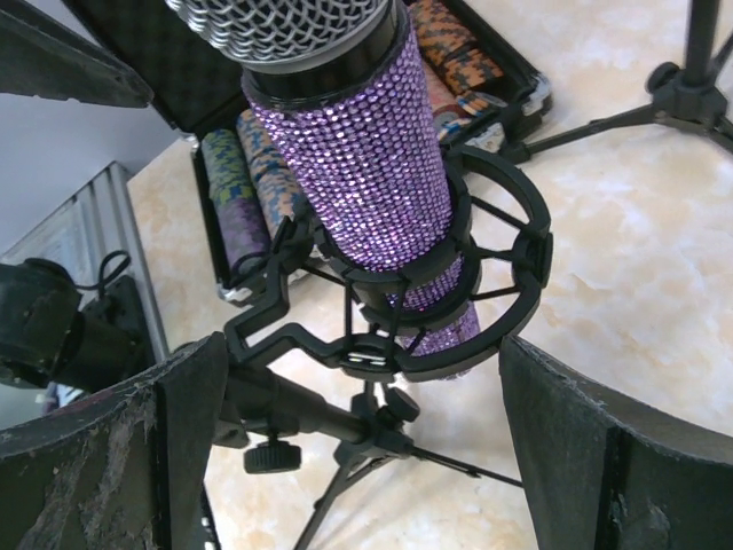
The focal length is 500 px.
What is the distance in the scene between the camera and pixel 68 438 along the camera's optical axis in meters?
0.075

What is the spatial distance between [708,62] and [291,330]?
0.914 ft

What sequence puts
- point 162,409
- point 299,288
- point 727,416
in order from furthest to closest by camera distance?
point 299,288, point 727,416, point 162,409

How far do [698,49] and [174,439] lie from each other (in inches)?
12.53

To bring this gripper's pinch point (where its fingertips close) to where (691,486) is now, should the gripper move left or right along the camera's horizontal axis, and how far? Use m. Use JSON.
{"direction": "right", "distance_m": 0.041}

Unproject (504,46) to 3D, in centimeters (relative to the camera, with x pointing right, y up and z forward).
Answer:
(10.7, 17.7, 38.1)

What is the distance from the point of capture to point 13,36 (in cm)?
14.5

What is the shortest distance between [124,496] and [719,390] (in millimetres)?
285

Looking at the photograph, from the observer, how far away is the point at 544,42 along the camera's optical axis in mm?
415

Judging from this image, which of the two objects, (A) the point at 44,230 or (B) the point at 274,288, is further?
(A) the point at 44,230

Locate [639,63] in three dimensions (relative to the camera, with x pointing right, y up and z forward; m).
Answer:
(0.204, 0.158, 0.364)

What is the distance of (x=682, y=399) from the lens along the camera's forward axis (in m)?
0.261

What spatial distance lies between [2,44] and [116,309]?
0.393 m

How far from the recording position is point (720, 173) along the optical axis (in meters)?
0.303

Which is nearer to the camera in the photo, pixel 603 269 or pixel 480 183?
pixel 603 269

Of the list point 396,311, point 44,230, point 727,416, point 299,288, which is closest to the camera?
point 396,311

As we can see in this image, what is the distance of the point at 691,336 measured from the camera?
10.71 inches

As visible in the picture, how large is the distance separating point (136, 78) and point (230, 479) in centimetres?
30.2

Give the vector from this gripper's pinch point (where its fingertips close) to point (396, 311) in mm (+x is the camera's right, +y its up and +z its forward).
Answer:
(11, 10, 9)

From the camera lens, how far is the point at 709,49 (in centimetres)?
26.6

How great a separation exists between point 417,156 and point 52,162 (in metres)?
0.641

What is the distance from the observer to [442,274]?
0.514 ft

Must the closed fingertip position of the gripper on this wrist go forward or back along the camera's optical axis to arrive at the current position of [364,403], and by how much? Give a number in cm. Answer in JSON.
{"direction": "forward", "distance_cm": 12.4}

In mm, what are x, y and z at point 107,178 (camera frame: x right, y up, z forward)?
(-334, 125, 642)

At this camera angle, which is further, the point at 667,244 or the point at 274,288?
the point at 667,244

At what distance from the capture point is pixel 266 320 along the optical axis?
17.4 centimetres

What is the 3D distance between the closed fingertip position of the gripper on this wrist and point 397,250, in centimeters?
3.1
